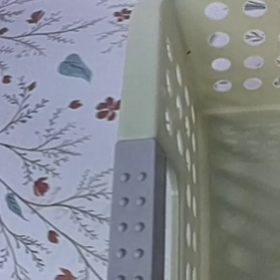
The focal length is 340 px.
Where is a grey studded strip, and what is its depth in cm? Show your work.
Position in the image: (133, 261)
Opposite edges: (107, 273), (162, 274)
Size in the image = √((162 − 107)² + (274 − 273)²) = 55 px
True size ≈ 1.3 cm
Distance = focal length × true size / size in the image = 340 × 1.3 / 55 = 8.0 cm
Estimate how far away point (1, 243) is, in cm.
18.3
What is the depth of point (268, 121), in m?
0.155
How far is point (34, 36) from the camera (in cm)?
24.4
